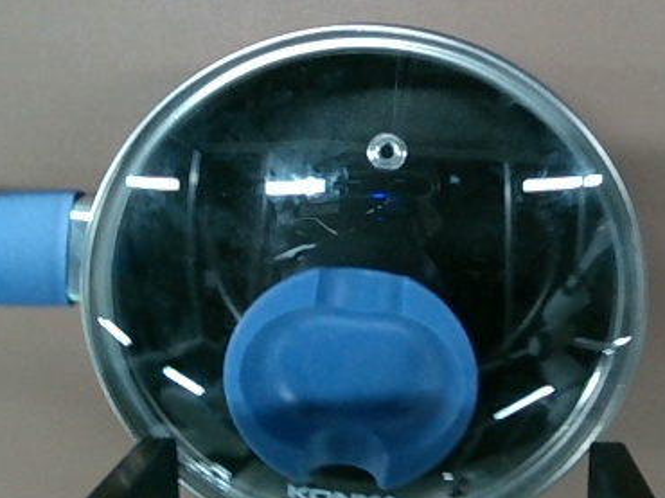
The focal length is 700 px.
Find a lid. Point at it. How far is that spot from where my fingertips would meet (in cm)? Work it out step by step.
Where the fingertips would meet: pixel (386, 454), depth ≈ 16.4 cm
Lid: pixel (374, 340), depth ≈ 17.2 cm
Ahead = object depth - fingertip depth = 17.2 - 16.4 = 0.8 cm
Right of the fingertips ≈ -0.3 cm
Down from the fingertips ≈ -2.5 cm
Total distance = √(ahead² + right² + down²) = √(0.8² + (-0.3)² + (-2.5)²) = 2.6 cm
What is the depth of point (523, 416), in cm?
22.4
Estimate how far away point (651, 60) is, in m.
0.29
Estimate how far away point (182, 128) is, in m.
0.20
